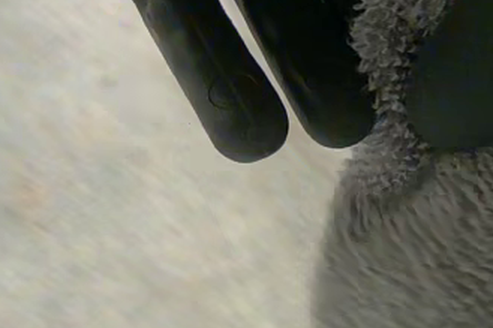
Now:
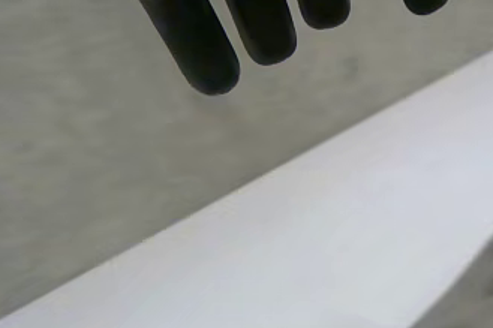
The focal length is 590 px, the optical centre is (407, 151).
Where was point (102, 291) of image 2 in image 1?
out of view
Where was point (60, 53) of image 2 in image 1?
[261, 297]
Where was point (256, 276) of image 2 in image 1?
out of view
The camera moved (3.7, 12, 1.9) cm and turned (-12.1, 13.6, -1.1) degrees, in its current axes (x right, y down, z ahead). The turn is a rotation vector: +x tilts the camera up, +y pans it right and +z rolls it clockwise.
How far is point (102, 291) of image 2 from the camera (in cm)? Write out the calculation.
Match in image 1: out of view, so can't triangulate
Estimated depth ≈ 55.4 cm
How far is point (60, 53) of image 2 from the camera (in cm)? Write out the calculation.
Match in image 1: (261, 297)
Lens distortion: small
Without the rotation = (261, 297) rotated by (12.1, -13.6, 1.1) degrees = (105, 172)
Shift in y = 172 − 53 = 119 px
Pixels from centre = 172 − 151 = 21 px
Depth = (focal length × move down − pixels from centre × move ahead) / shift = (590 × 12 − 21 × 1.9) / 119 = (7080 − 39.9) / 119 = 7040.1 / 119 = 59.2 cm
